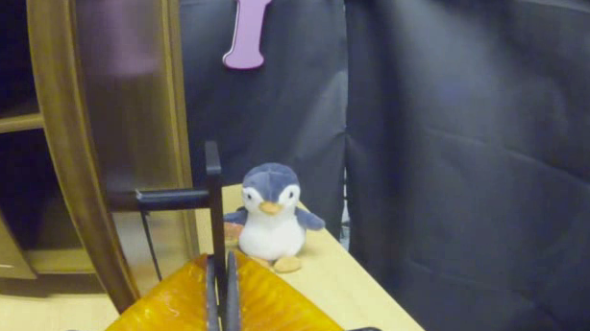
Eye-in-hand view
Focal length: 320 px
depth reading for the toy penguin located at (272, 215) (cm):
44.6
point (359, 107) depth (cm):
85.0
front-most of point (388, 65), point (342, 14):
point (388, 65)
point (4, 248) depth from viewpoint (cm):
25.8
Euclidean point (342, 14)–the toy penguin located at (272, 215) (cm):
76.8
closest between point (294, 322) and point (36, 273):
point (294, 322)
